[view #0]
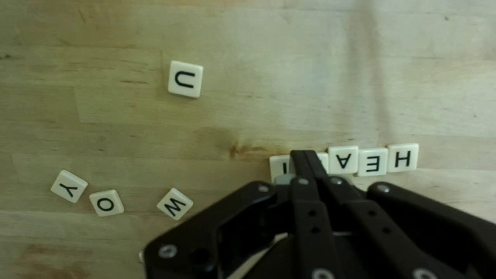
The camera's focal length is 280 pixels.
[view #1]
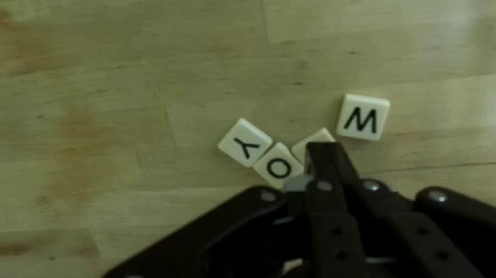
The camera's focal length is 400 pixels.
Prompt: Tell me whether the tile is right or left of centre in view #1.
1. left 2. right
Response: 2

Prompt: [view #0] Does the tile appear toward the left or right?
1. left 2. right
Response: 1

